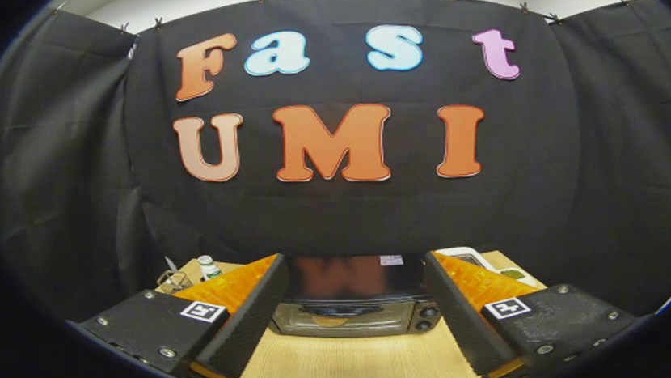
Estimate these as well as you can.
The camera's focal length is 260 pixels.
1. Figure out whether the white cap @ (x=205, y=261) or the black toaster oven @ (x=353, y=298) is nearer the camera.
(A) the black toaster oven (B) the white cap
(A) the black toaster oven
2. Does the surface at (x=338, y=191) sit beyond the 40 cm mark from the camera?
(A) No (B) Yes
(B) Yes
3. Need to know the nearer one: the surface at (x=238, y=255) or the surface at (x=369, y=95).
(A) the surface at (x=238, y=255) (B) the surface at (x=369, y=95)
(B) the surface at (x=369, y=95)
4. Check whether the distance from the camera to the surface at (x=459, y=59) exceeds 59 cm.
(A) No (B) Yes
(B) Yes
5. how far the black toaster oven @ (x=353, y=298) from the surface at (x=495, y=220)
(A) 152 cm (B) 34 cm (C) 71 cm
(C) 71 cm
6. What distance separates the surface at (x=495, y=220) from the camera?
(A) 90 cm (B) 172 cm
(A) 90 cm
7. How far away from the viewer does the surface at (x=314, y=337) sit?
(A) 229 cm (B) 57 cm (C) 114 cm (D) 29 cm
(B) 57 cm
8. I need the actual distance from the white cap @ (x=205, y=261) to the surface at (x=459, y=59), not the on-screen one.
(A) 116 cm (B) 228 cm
(A) 116 cm
